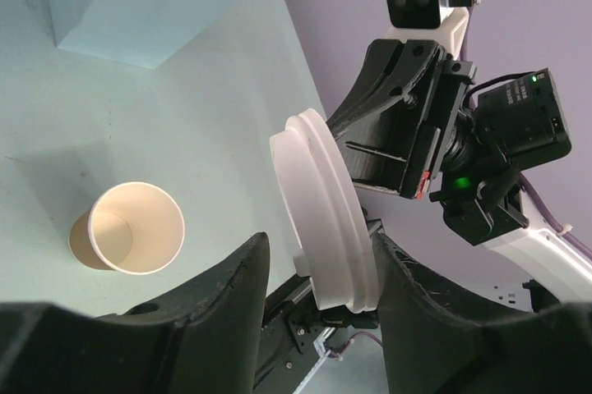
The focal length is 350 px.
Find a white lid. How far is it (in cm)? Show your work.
Pixel: (335, 260)
Endpoints: (301, 113), (344, 305)
Size in the image = √((344 − 301)² + (305 − 113)²) = 197 px
True size ≈ 8.3 cm
Depth = focal length × true size ÷ size in the image = 350 × 8.3 ÷ 197 = 14.7 cm
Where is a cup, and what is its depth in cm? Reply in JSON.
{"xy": [126, 234], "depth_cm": 40.1}
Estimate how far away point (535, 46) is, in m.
0.626
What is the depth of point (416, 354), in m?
0.079
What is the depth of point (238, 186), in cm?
55.2
